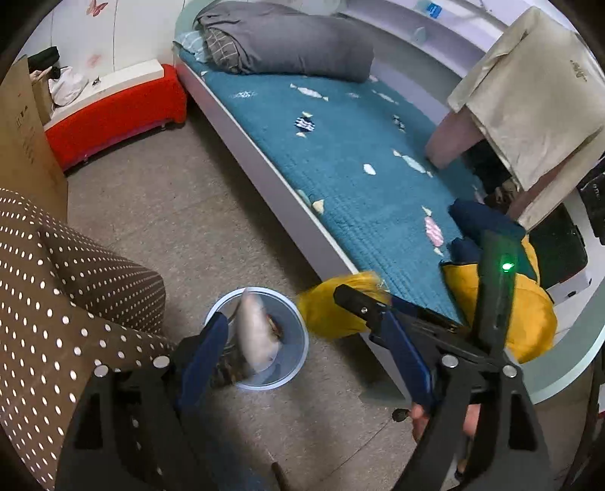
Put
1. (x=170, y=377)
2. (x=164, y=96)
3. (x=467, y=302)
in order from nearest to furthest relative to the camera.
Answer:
(x=170, y=377), (x=467, y=302), (x=164, y=96)

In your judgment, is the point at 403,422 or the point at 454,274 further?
the point at 403,422

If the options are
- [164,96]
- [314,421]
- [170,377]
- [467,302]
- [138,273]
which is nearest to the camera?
[170,377]

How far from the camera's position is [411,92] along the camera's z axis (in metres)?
1.14

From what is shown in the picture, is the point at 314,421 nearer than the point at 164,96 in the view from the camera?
Yes

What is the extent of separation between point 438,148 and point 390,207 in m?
0.41

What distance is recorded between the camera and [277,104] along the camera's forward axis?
2.237ft

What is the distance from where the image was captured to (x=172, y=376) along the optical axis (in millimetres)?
65

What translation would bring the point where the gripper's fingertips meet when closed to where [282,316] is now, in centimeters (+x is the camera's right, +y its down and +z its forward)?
(-5.8, 14.2, 48.9)

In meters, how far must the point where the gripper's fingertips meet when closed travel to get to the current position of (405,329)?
0.06

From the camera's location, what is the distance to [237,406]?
2.056 feet

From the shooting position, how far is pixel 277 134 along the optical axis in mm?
597

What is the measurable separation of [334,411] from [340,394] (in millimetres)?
75

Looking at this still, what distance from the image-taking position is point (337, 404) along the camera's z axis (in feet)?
2.36

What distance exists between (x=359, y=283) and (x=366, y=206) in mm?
373

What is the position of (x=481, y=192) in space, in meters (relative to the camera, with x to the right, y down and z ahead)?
(0.897, -0.302, 0.888)

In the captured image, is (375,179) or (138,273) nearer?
(138,273)

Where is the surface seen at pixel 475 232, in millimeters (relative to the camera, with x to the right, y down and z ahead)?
(540, -60, 587)

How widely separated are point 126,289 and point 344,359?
0.79 meters

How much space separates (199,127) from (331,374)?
143.1cm

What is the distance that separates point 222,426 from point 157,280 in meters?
0.59

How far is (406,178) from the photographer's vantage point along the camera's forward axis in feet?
2.22

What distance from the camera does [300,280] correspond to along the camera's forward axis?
89.0cm

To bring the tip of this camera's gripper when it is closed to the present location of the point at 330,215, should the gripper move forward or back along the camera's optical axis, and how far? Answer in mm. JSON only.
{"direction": "forward", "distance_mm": 375}

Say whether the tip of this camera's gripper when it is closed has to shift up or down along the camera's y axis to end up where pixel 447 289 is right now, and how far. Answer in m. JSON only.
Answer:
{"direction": "down", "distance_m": 0.060}

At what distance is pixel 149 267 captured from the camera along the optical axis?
28.96 inches

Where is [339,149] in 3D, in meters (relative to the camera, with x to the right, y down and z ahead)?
(0.106, -0.306, 0.640)
